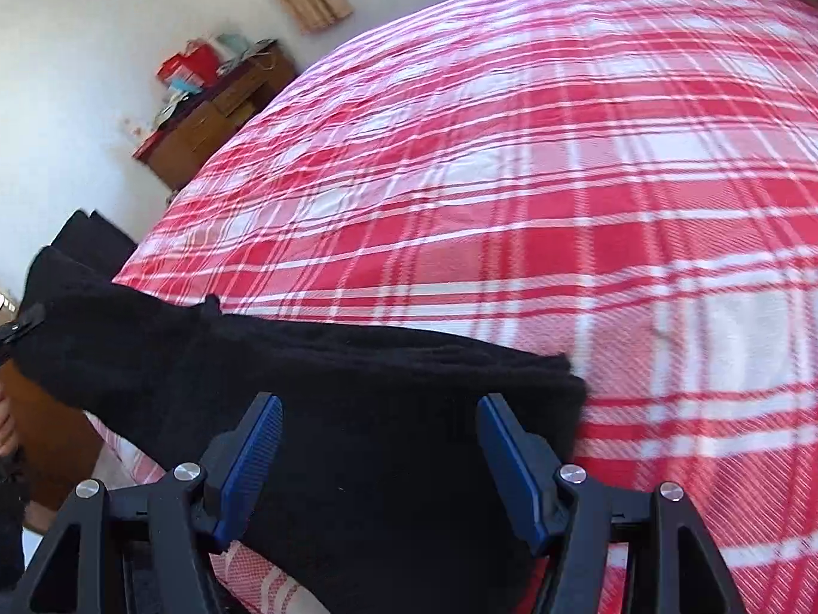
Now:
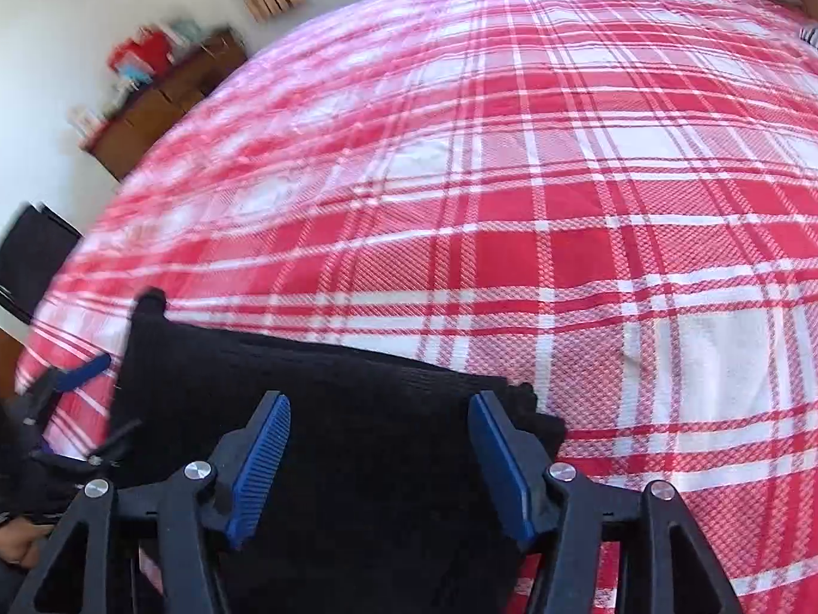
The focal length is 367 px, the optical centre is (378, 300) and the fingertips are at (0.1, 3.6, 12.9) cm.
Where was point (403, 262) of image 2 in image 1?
[459, 257]
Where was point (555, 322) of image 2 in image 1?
[595, 304]
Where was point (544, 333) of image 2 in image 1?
[585, 313]
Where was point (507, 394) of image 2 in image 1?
[551, 366]
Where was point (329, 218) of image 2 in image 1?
[390, 221]
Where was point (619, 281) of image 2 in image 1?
[652, 267]
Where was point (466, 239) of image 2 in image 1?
[515, 235]
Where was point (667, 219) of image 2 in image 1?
[695, 213]
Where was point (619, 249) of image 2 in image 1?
[652, 241]
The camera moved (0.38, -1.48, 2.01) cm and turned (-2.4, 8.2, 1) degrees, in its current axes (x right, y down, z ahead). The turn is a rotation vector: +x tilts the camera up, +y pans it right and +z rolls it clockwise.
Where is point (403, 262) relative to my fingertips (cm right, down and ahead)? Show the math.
In image 1: (459, 257)
Lens distortion: small
Corrected for the turn = (459, 257) rotated by (2.4, -8.2, -1) degrees = (405, 241)
Disparity in y = 241 - 262 = -21 px
Pixels from centre = 241 - 300 = -59 px
Depth = (focal length · move down - pixels from centre · move ahead) / disparity = (367 · (-1.48) - (-59) · 2.01) / (-21) = (-543.16 - (-118.59)) / (-21) = -424.57 / (-21) = 20.2 cm
Right of the camera = (x - centre x) · depth / focal length = (403 - 378) · 20.2 / 367 = 1.4 cm
Down from the camera = (y - centre y) · depth / focal length = (262 - 300) · 20.2 / 367 = -2.1 cm
Offset = (right, down, depth) - fingertips = (1.4, -2.1, 20.2) - (0.1, 3.6, 12.9) = (1.3, -5.7, 7.3) cm
Between the fingers? no
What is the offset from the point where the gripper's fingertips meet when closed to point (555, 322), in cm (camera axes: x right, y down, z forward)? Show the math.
In image 1: (595, 304)
Lens distortion: large, but it has little effect on this depth
Corrected for the turn = (595, 304) rotated by (2.4, -8.2, -1) degrees = (529, 286)
Disparity in y = 286 - 322 = -36 px
Pixels from centre = 286 - 300 = -14 px
Depth = (focal length · move down - pixels from centre · move ahead) / disparity = (367 · (-1.48) - (-14) · 2.01) / (-36) = (-543.16 - (-28.14)) / (-36) = -515.02 / (-36) = 14.3 cm
Right of the camera ≈ 7.6 cm
Down from the camera ≈ 1.0 cm
Offset = (right, down, depth) - fingertips = (7.6, 1.0, 14.3) - (0.1, 3.6, 12.9) = (7.5, -2.6, 1.4) cm
Between the fingers? no
